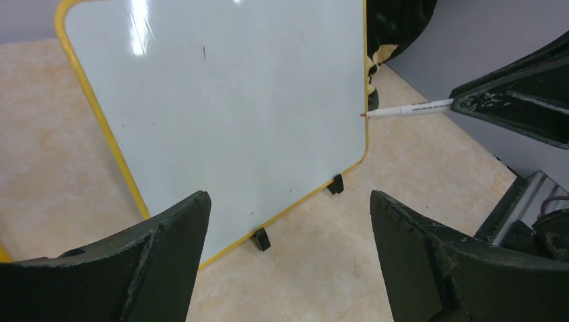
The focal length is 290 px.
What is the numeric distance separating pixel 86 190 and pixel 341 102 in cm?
35.8

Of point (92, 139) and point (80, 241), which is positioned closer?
point (80, 241)

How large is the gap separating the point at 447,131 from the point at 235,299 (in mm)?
587

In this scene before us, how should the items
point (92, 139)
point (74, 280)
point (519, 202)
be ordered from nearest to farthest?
point (74, 280) → point (92, 139) → point (519, 202)

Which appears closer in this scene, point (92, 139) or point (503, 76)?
point (503, 76)

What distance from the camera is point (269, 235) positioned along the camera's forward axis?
1.304 ft

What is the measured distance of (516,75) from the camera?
0.200 m

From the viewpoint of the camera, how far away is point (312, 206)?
445 millimetres

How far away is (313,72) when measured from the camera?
365mm

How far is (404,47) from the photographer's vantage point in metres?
0.608

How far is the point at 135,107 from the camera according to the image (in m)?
0.235

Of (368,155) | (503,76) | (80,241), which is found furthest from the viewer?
(368,155)

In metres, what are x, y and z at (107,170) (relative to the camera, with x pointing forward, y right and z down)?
(0.388, -0.245, 0.012)

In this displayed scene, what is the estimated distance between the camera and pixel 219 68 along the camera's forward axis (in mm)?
277

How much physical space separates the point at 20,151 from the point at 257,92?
1.066 feet

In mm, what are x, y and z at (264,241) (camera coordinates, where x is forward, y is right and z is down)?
(364, -32, 100)

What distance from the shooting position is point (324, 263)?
39.6cm

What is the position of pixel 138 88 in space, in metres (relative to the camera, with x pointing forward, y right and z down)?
(0.233, -0.122, -0.059)

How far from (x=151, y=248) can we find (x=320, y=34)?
1.095 ft

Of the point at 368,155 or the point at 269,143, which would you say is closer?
the point at 269,143

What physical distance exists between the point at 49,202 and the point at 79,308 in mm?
381

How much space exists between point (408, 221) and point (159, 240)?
0.271 feet

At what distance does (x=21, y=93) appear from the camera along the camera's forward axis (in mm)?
420
